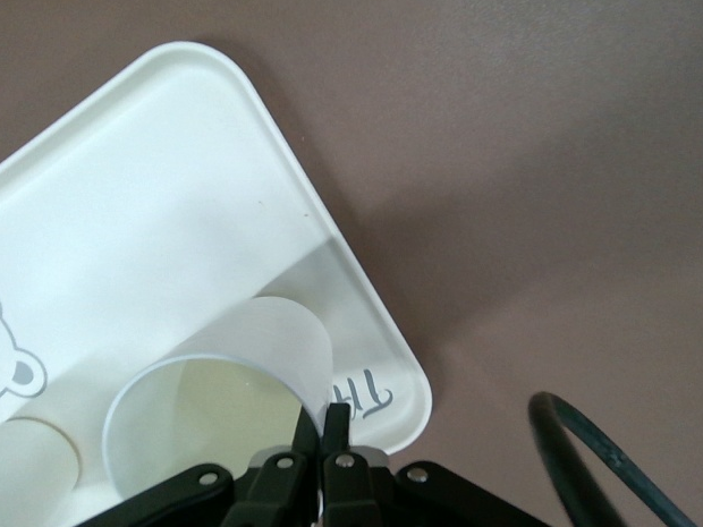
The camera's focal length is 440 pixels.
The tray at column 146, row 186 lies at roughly twenty-one centimetres from the camera.
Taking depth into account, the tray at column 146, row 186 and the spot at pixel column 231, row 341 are eleven centimetres apart.
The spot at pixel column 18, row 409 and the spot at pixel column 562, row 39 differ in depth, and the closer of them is the spot at pixel column 562, row 39.
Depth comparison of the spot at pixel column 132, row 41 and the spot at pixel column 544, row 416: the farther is the spot at pixel column 132, row 41.
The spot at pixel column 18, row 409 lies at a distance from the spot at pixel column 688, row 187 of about thirty-seven centimetres.
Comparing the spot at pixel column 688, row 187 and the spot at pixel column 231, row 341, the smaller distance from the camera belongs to the spot at pixel column 231, row 341.
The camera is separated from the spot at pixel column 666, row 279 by twenty centimetres.
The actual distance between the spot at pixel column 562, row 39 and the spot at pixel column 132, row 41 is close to nineteen centimetres.
